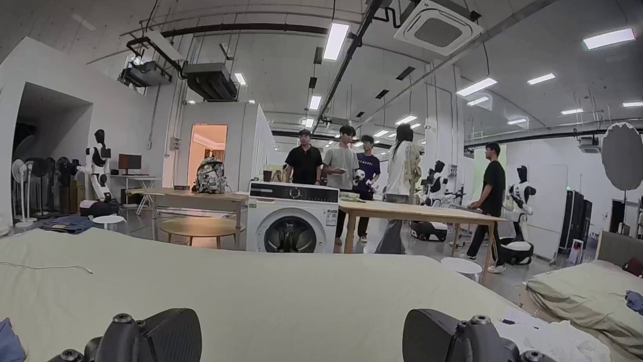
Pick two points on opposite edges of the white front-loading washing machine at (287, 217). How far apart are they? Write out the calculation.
True span ≈ 57.9 cm
Opposite edges: (247, 215), (336, 221)
Span in pixels = √((336 - 247)² + (221 - 215)²) = 89 px
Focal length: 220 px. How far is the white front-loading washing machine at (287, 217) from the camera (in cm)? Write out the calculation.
Distance = focal length · true span / span in pixels = 220 · 57.9 / 89 = 143.1 cm
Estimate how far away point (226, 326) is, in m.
0.402
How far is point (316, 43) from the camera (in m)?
5.591
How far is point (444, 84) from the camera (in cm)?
531.2
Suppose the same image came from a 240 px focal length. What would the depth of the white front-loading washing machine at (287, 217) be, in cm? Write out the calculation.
Distance = focal length · true span / span in pixels = 240 · 57.9 / 89 = 156.1 cm
